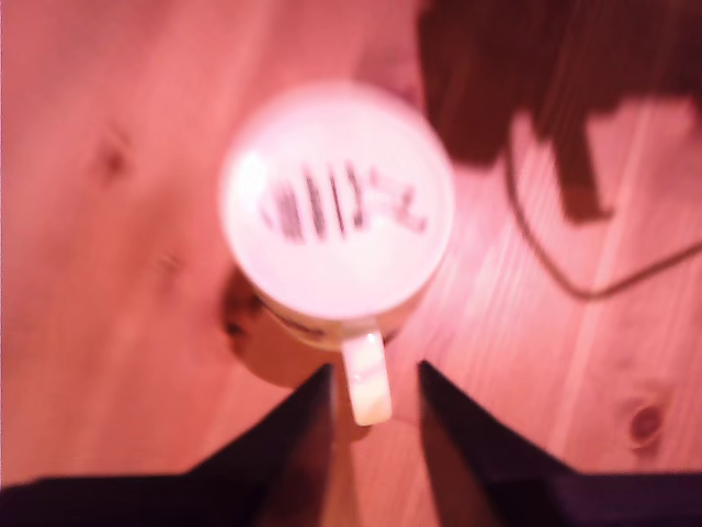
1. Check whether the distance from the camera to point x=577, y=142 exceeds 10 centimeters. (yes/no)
Yes
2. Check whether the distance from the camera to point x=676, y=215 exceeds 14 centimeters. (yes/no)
Yes
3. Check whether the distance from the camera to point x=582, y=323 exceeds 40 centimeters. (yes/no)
No
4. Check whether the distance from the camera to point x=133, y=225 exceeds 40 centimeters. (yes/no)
No
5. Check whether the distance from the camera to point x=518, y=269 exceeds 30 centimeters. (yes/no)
No
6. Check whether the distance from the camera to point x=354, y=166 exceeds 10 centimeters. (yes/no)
Yes
